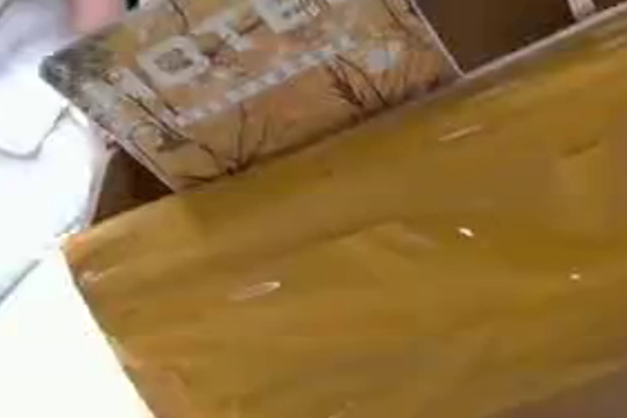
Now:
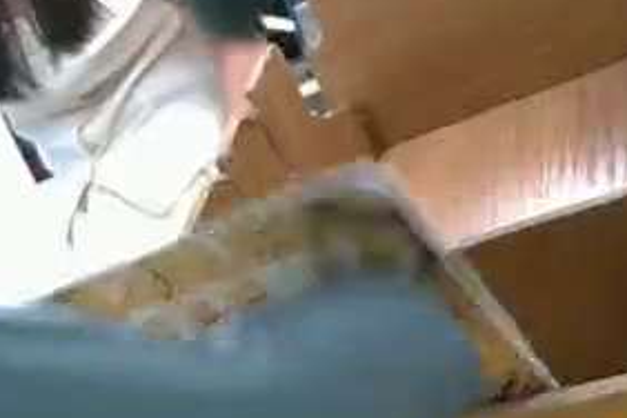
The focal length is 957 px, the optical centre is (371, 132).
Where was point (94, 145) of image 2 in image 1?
out of view
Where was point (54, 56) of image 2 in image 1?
out of view
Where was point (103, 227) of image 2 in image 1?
out of view
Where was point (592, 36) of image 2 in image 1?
out of view
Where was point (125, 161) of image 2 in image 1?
out of view
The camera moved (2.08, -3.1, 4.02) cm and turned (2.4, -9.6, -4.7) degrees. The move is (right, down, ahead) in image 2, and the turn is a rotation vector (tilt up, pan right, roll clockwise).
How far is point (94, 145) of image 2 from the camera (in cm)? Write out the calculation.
Same point in image 1: out of view, so can't triangulate
Estimated depth ~ 90.1 cm
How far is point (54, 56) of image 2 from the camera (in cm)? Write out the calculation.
Same point in image 1: out of view, so can't triangulate
Estimated depth ~ 87.4 cm
